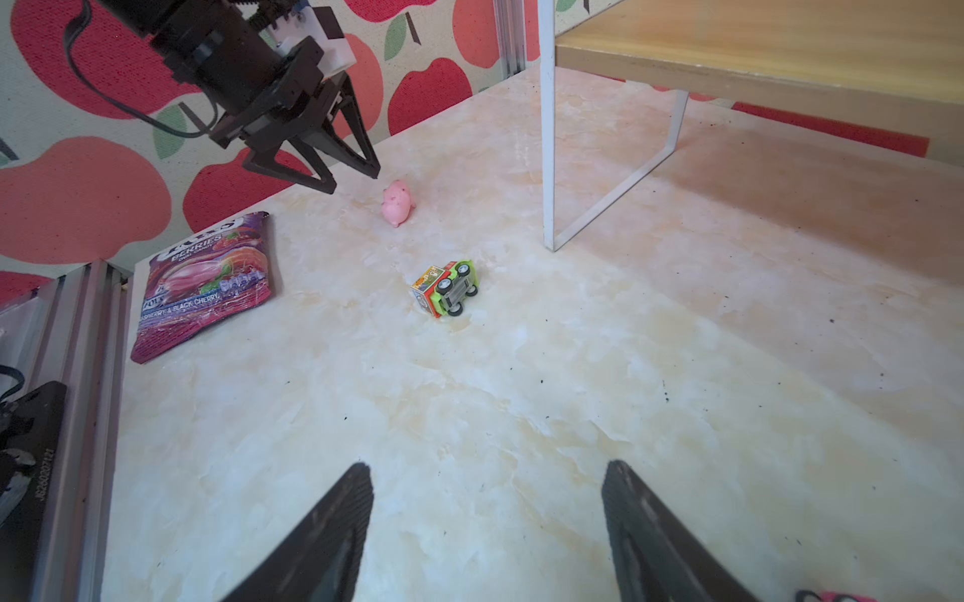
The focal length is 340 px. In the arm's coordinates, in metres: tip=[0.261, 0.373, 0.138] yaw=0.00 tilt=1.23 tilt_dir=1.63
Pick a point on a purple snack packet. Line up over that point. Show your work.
Purple snack packet: pixel (203, 284)
Where the gripper would land: (521, 556)
Error right in the image ≈ -0.299 m
Error up in the image ≈ 0.201 m
Image right, in the arm's axes = (cos(yaw), sin(yaw)) = (cos(0.00), sin(0.00)) = (1.000, 0.000)
Image up, in the arm's axes = (-sin(yaw), cos(yaw)) = (0.000, 1.000)
Move = error right × image right + error up × image up = -0.299 × (1.000, 0.000) + 0.201 × (0.000, 1.000) = (-0.299, 0.201) m
New position = tip + move = (0.261, 0.373) + (-0.299, 0.201) = (-0.038, 0.574) m
Length of the move = √((-0.299)² + 0.201²) = 0.360 m
Lined up before moving (within 0.02 m)? 0.360 ≥ 0.02, so no
